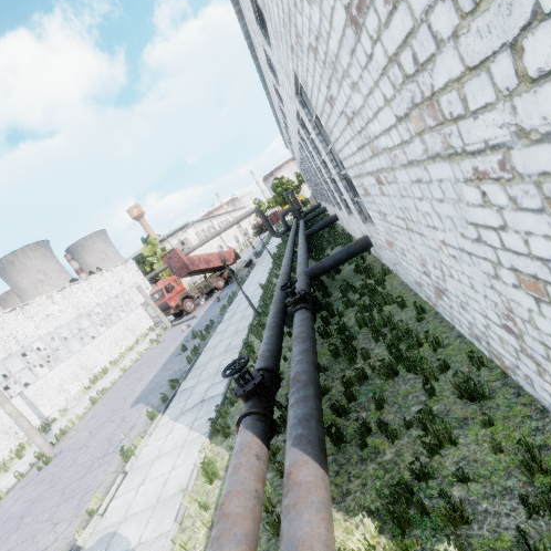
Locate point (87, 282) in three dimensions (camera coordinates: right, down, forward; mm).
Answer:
(-18153, 839, 34750)

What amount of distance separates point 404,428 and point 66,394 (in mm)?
27438

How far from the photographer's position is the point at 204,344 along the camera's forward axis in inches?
721

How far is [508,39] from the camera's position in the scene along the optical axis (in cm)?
206

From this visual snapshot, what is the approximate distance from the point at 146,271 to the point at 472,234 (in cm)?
5016

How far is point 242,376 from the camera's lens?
689 cm

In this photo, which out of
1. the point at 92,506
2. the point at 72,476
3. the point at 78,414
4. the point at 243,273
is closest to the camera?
the point at 92,506

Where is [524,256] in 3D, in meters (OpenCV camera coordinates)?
(2.19, -0.16, 3.08)

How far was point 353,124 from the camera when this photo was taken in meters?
6.70

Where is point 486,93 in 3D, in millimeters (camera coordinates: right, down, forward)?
(1436, -1225, 2482)

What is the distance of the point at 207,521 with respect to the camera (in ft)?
20.0

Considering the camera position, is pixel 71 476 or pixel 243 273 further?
pixel 243 273

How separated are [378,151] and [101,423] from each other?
16893 millimetres

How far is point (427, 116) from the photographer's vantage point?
3544 millimetres

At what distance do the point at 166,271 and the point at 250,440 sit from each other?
4621 cm

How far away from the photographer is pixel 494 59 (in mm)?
2246

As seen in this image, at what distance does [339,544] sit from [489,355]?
3.91 metres

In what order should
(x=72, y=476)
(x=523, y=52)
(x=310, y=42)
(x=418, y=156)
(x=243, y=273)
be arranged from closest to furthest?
(x=523, y=52) → (x=418, y=156) → (x=310, y=42) → (x=72, y=476) → (x=243, y=273)

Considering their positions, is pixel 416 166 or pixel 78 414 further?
pixel 78 414

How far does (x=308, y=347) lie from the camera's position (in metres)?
7.64

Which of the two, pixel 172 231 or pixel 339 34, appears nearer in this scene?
pixel 339 34

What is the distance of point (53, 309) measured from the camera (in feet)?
95.9

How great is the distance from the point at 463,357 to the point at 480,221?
3.78m
